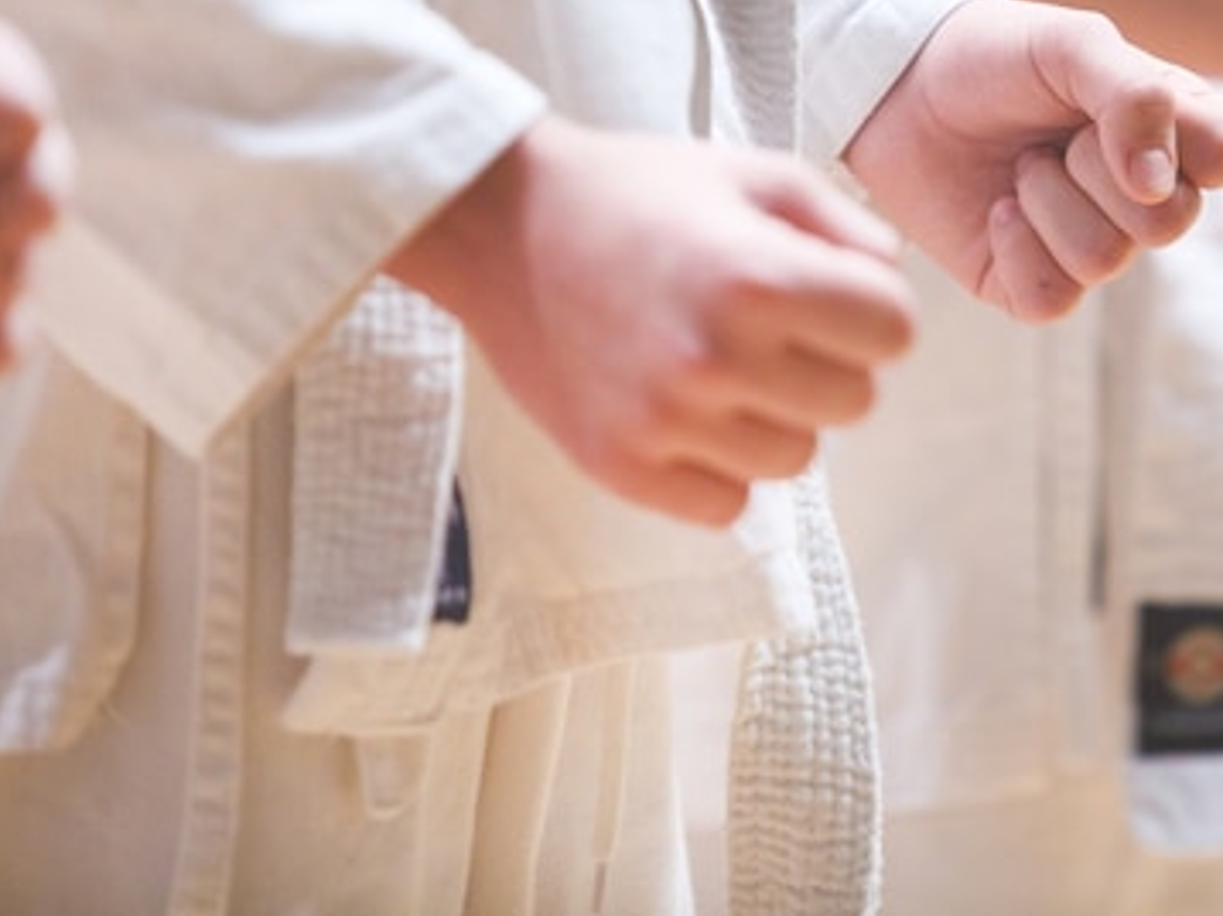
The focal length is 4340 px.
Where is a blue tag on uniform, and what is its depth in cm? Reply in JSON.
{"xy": [1200, 678], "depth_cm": 125.7}
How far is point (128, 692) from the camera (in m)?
0.958
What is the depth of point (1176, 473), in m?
1.252
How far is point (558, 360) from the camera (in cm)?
85.4
